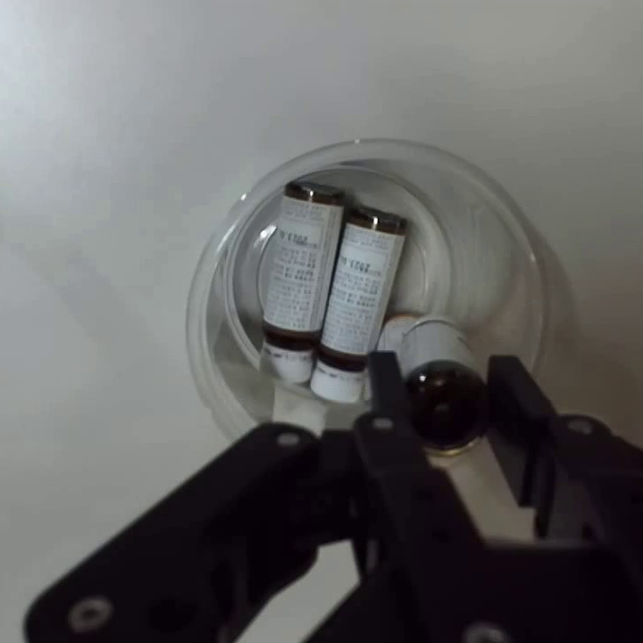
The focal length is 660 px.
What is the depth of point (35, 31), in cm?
23.9
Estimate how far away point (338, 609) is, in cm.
8.5
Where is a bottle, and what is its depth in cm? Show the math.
Location: (307, 230)
Endpoints: (277, 377), (315, 184)
Apparent size = sqrt((315 - 277)^2 + (377 - 184)^2) = 197 px
True size ≈ 8.2 cm
Distance = focal length * true size / apparent size = 660 * 8.2 / 197 = 27.5 cm
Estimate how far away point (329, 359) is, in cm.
27.2
